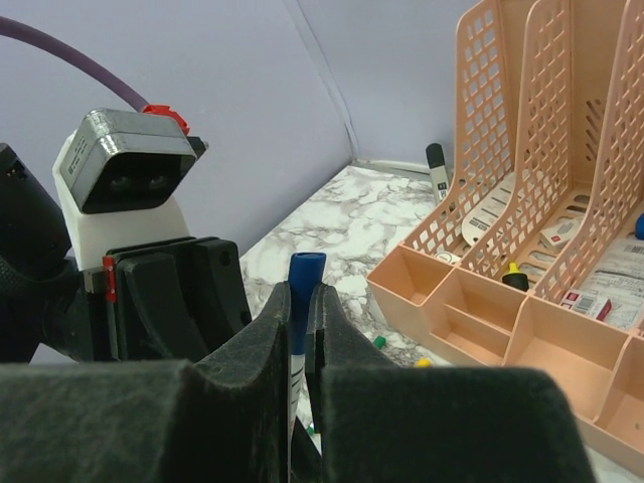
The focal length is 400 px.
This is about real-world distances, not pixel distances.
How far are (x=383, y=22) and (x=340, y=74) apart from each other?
0.169 metres

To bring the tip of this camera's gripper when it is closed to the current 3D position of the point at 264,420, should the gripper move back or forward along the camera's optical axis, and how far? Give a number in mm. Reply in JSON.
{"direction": "back", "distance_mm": 96}

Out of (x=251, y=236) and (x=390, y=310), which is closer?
(x=390, y=310)

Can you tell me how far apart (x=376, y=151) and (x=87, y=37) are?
539 mm

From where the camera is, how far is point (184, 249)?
194mm

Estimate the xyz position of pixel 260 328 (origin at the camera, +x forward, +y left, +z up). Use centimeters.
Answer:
(9.9, 1.6, -2.1)

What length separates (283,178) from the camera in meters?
0.811

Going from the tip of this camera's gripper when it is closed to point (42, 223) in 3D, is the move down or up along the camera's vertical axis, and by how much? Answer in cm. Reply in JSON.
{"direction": "up", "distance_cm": 2.8}

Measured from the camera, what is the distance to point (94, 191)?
15.7cm

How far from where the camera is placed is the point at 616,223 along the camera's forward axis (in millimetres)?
458

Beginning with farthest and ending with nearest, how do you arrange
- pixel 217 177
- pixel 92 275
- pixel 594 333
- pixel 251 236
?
pixel 251 236 > pixel 217 177 > pixel 594 333 > pixel 92 275

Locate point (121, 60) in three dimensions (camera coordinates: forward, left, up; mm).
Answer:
(588, 304, 274)

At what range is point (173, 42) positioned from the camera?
623 mm

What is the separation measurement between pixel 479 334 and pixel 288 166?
20.80 inches

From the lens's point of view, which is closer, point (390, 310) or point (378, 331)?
point (390, 310)

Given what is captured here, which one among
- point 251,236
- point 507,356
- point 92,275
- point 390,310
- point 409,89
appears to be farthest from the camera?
point 251,236

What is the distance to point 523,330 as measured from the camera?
37.1cm

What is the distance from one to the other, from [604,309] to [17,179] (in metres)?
0.477

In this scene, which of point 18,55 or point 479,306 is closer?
point 479,306

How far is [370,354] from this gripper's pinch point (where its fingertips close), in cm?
6.9

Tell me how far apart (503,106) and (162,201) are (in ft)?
1.605

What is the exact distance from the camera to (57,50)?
17.5cm

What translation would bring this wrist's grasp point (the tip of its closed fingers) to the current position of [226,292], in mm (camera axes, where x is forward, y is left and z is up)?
(48, 41, -6)

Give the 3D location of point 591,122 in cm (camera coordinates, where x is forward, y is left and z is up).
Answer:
(47.4, -32.4, 14.7)

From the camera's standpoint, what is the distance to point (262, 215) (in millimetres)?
806

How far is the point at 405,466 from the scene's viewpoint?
0.030 m

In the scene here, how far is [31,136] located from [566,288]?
2.320 feet
